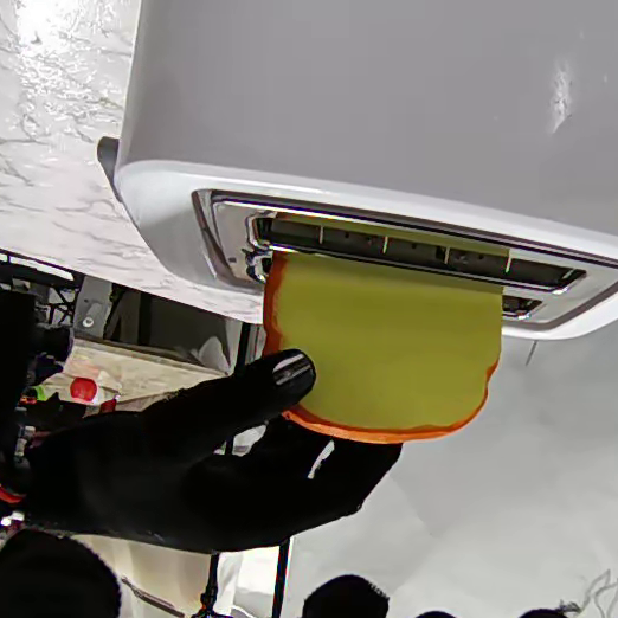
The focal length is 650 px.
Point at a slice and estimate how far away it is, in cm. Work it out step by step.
Pixel: (394, 329)
Opposite edges: (266, 337), (491, 372)
Span in the image = √((491 - 266)² + (372 - 337)²) = 228 px
True span ≈ 9.6 cm
Distance = focal length × true span / span in the image = 650 × 9.6 / 228 = 27.4 cm
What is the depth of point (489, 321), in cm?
27.8
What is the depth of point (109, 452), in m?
0.26
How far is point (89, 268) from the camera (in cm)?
90.4
